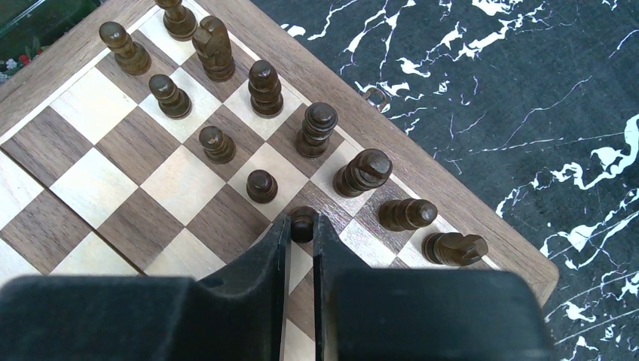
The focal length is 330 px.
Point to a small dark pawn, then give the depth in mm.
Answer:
[303, 219], 154 mm

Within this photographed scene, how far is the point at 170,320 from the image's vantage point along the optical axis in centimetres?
3.6

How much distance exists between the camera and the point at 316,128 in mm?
132

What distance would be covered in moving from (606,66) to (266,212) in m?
0.26

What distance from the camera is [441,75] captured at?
218 millimetres

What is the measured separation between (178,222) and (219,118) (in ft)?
0.19

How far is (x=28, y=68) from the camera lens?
6.40 inches

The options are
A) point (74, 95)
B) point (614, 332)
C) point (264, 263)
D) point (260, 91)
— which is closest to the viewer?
point (264, 263)

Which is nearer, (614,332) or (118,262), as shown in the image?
(118,262)

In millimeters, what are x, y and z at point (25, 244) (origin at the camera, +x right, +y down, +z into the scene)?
(-138, 29, 152)

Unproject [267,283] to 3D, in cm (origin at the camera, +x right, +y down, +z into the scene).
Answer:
(-1.3, 2.4, 8.0)

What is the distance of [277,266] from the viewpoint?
0.10 m

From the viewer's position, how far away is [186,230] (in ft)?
0.53

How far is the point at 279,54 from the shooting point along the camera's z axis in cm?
18.0

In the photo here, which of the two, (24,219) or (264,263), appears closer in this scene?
(264,263)

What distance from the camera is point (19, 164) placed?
156mm

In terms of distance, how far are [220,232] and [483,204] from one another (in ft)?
0.47

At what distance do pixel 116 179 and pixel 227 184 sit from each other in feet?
0.18
